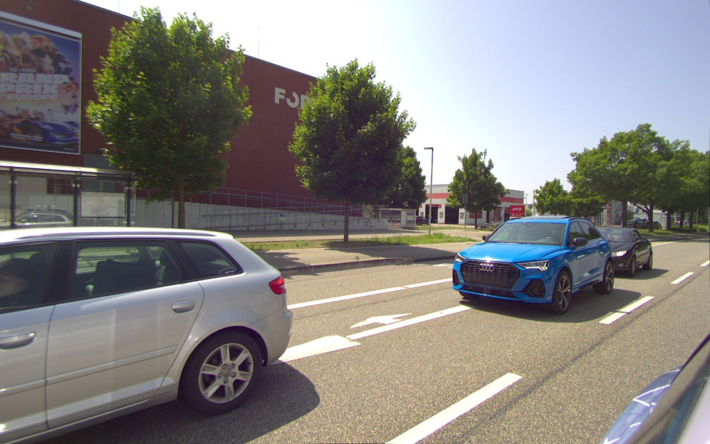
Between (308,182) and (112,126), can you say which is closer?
(112,126)

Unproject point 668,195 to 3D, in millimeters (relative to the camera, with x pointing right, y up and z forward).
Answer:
(38236, 2604, 44176)

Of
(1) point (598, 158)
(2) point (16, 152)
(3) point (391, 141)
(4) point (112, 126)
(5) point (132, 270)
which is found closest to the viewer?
(5) point (132, 270)

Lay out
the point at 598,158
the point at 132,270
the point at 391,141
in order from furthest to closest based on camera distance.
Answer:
the point at 598,158
the point at 391,141
the point at 132,270

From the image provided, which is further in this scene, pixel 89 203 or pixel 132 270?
pixel 89 203

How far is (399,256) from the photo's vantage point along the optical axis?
13.4 m

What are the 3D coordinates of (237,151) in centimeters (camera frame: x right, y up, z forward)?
(-797, 452, 2605)

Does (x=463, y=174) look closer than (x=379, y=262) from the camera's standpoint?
No

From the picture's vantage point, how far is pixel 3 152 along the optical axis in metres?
18.2

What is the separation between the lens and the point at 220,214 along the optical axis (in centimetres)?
2364

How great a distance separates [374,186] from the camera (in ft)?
54.7

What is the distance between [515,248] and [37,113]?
23525 mm

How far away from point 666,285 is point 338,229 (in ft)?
67.4

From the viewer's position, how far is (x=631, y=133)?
3502 cm

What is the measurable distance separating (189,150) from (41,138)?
44.1ft

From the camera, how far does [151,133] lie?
35.2ft

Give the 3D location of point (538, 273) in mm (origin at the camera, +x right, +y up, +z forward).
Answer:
(2938, -834, 5742)

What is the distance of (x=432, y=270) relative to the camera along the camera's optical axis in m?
11.1

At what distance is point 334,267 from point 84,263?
8.75 m

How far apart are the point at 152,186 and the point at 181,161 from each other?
1.79 meters

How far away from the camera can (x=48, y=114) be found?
1927cm

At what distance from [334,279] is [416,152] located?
3626cm

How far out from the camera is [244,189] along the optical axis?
2645cm
